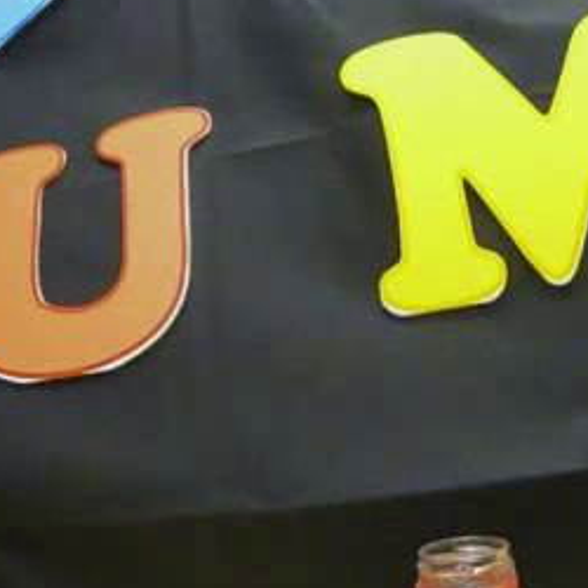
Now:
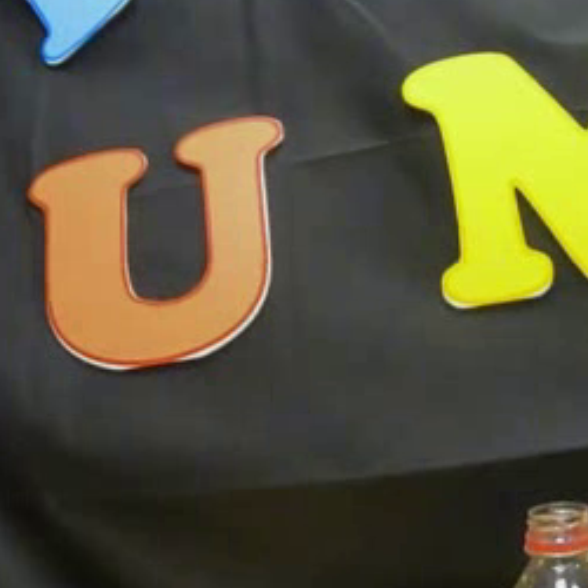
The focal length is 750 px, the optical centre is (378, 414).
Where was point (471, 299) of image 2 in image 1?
[413, 306]
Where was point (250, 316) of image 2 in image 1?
[166, 324]
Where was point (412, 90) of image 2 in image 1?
[352, 74]
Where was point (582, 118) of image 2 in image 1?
[540, 103]
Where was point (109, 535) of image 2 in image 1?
[11, 565]
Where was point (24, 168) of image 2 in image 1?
out of view
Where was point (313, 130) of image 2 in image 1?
[245, 121]
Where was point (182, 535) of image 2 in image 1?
[87, 567]
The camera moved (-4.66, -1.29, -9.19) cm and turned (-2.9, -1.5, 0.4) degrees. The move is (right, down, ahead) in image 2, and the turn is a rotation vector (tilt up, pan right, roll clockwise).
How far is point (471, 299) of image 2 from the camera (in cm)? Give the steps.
Match in image 1: (413, 306)
Lens distortion: too large to triangulate
Depth by eye ≈ 71.1 cm
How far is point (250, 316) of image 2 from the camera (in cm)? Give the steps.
Match in image 1: (166, 324)
Lens distortion: too large to triangulate
Depth by eye ≈ 73.7 cm
